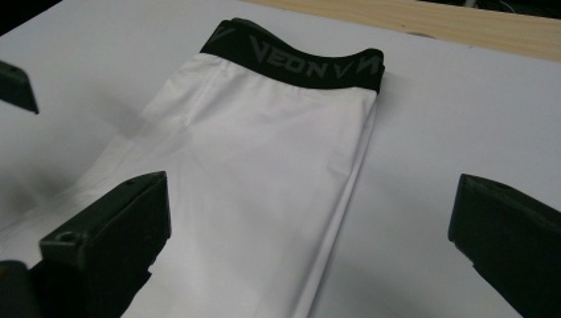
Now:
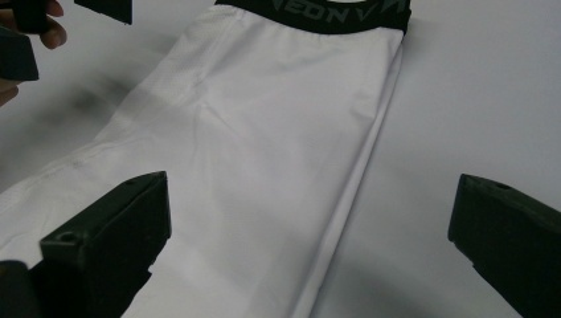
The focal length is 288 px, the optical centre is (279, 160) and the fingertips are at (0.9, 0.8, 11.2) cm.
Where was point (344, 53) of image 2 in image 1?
[323, 108]
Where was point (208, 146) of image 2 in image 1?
[192, 197]
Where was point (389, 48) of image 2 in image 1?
[363, 107]
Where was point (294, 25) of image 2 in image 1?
[275, 77]
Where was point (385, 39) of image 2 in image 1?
[360, 98]
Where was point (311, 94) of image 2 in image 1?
[291, 147]
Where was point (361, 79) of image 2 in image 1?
[338, 135]
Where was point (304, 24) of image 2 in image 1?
[286, 77]
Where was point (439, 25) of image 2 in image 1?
[411, 82]
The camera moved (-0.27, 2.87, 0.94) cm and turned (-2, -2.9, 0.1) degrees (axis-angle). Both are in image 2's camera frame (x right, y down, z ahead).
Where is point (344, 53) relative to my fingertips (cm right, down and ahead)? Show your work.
In image 1: (323, 108)
Lens distortion: small
Corrected for the turn = (323, 108) rotated by (2, 2.9, -0.1) degrees = (338, 97)
Parallax in y = 97 − 53 = 44 px
Pixels from centre = 97 − 160 = -63 px
Depth = (focal length × move down − pixels from centre × move ahead) / parallax = (288 × 2.87 − (-63) × 0.94) / 44 = (826.56 − (-59.22)) / 44 = 885.78 / 44 = 20.1 cm
Right of the camera = (x − centre x) × depth / focal length = (344 − 279) × 20.1 / 288 = 4.5 cm
Down from the camera = (y − centre y) × depth / focal length = (53 − 160) × 20.1 / 288 = -7.5 cm
From the fingertips = (right, down, depth) − fingertips = (4.5, -7.5, 20.1) − (0.9, 0.8, 11.2) = (3.6, -8.3, 8.9) cm
Between the fingers? no
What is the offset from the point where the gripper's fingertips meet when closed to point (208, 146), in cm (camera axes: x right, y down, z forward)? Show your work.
In image 1: (192, 197)
Lens distortion: small
Corrected for the turn = (192, 197) rotated by (2, 2.9, -0.1) degrees = (208, 187)
Parallax in y = 187 − 146 = 41 px
Pixels from centre = 187 − 160 = 27 px
Depth = (focal length × move down − pixels from centre × move ahead) / parallax = (288 × 2.87 − 27 × 0.94) / 41 = (826.56 − 25.38) / 41 = 801.18 / 41 = 19.5 cm
Right of the camera = (x − centre x) × depth / focal length = (208 − 279) × 19.5 / 288 = -4.8 cm
Down from the camera = (y − centre y) × depth / focal length = (146 − 160) × 19.5 / 288 = -0.9 cm
From the fingertips = (right, down, depth) − fingertips = (-4.8, -0.9, 19.5) − (0.9, 0.8, 11.2) = (-5.7, -1.7, 8.3) cm
Between the fingers? no
